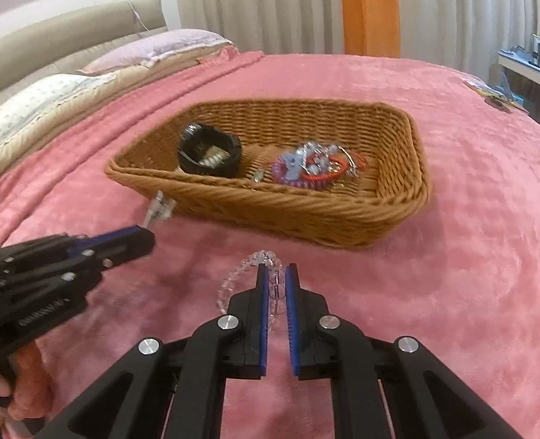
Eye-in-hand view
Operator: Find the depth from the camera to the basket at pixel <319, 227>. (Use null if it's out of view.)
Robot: ~16.8 centimetres.
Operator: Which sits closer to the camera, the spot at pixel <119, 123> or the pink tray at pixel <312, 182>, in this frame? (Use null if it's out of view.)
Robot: null
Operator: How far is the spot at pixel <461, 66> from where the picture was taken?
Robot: ~121.8 centimetres.
